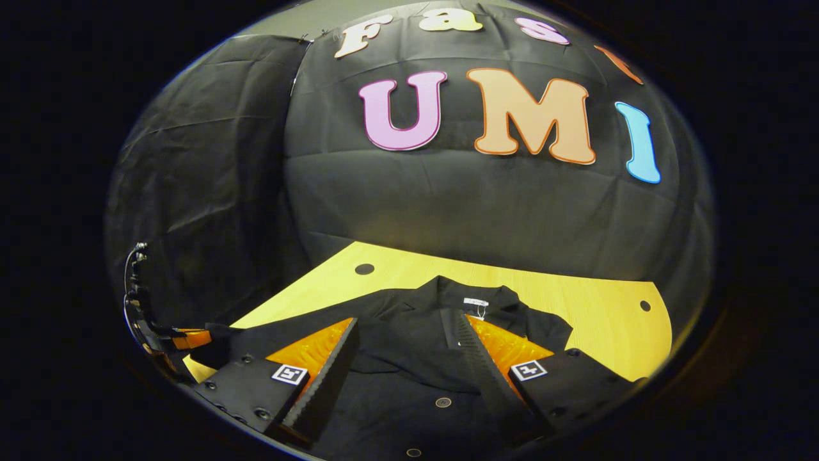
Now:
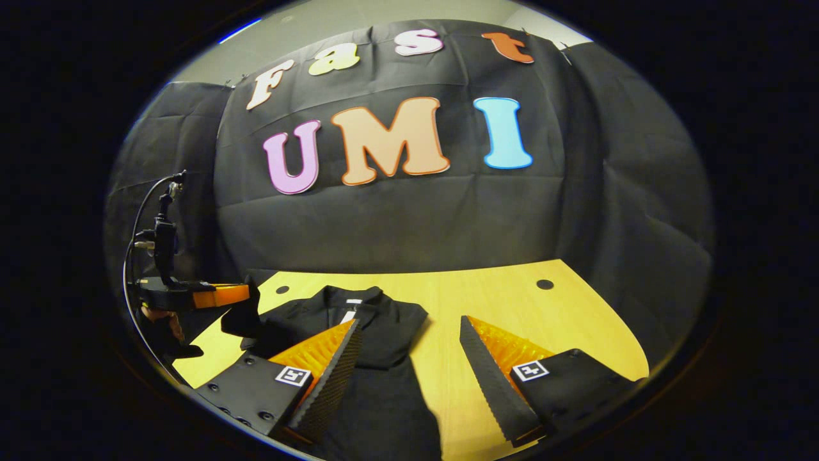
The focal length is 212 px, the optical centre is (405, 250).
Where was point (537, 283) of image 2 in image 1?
[640, 303]
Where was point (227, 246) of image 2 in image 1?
[290, 204]
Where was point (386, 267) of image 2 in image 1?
[500, 260]
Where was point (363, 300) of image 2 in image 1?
[496, 304]
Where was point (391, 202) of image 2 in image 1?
[528, 184]
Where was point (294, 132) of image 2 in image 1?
[408, 80]
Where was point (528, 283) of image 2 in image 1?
[634, 302]
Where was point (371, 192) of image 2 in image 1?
[505, 167]
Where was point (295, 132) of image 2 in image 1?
[410, 80]
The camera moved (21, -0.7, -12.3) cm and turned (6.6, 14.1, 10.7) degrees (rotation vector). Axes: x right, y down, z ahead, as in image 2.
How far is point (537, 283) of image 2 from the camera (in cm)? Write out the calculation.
Same point in image 1: (640, 303)
Lens distortion: too large to triangulate
Depth by eye ~ 53.4 cm
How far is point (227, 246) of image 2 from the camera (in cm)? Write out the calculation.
Same point in image 1: (290, 204)
Lens distortion: too large to triangulate
Depth by eye ~ 81.5 cm
